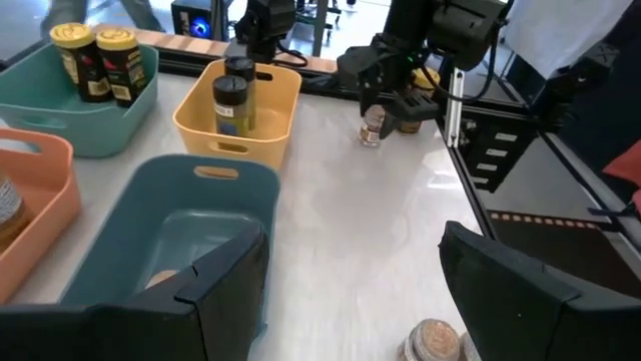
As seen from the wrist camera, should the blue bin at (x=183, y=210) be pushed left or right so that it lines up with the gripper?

right

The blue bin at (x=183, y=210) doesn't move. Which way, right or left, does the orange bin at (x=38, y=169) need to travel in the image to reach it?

right

